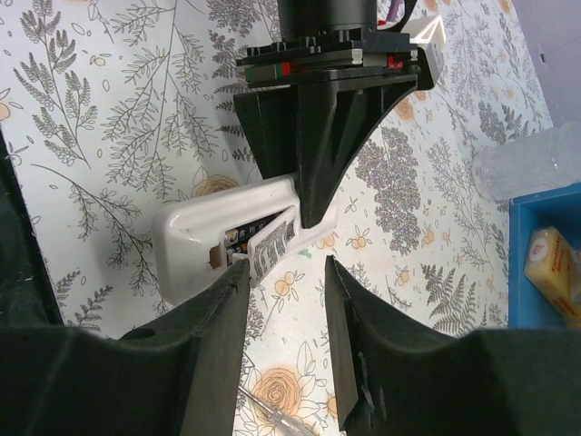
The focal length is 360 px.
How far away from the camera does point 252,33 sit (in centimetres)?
29.9

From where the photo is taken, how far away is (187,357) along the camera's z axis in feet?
0.201

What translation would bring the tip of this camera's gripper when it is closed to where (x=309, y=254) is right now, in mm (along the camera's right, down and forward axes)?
(16, 8, 142)

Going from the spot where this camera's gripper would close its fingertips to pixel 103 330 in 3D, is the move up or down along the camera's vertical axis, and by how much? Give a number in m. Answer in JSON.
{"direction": "down", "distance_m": 0.045}

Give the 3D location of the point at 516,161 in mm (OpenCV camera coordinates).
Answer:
(245, -66, 385)

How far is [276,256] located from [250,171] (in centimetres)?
9.8

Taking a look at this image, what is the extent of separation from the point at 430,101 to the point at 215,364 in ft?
1.355

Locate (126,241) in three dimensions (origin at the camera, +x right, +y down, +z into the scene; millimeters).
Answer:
(-103, 12, 223)

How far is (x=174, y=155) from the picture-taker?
0.248m

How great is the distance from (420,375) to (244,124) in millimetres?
189

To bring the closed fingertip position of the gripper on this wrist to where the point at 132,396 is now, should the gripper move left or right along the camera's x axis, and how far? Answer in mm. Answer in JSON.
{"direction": "left", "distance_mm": 20}

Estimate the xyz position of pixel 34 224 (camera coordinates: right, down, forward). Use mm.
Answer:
(-145, 2, 200)

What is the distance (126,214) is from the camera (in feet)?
0.741

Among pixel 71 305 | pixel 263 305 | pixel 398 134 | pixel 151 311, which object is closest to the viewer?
pixel 71 305

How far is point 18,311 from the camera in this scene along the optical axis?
0.631 feet

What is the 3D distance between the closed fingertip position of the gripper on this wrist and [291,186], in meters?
0.062

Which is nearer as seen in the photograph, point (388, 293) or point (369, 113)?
point (369, 113)

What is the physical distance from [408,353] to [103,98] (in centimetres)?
25.0

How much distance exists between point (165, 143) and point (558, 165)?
1.230 ft

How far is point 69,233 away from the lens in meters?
0.208

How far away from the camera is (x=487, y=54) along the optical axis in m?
0.498

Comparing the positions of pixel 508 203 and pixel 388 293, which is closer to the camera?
pixel 388 293

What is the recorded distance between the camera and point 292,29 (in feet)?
0.638

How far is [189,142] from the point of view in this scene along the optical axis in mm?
255

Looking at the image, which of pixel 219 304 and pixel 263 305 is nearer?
pixel 219 304

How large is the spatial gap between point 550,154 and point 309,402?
1.103 ft

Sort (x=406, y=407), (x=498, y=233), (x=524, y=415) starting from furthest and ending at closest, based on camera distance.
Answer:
(x=498, y=233), (x=406, y=407), (x=524, y=415)
